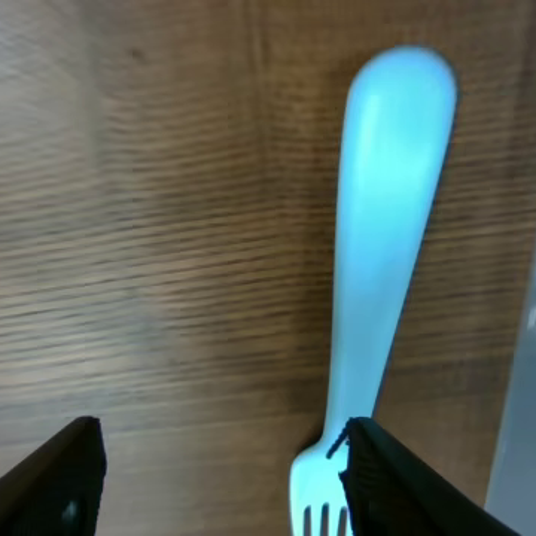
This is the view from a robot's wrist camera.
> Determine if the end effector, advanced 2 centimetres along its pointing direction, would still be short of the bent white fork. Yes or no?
Yes
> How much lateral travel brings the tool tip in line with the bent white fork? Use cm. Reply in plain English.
Close to 3.6 centimetres right.
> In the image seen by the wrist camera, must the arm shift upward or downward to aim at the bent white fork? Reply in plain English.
Up, toward the bent white fork.
